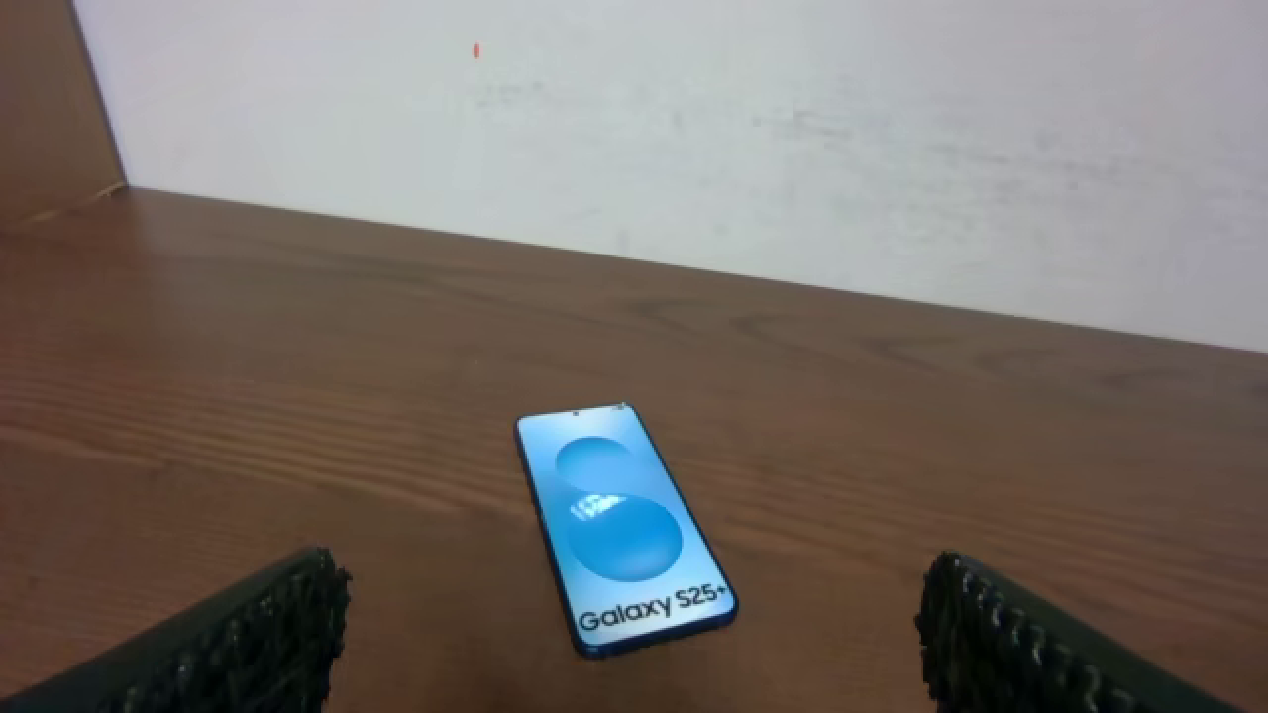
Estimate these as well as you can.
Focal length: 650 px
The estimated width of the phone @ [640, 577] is 7.4 cm.
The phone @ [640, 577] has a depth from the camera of 29.1 cm.
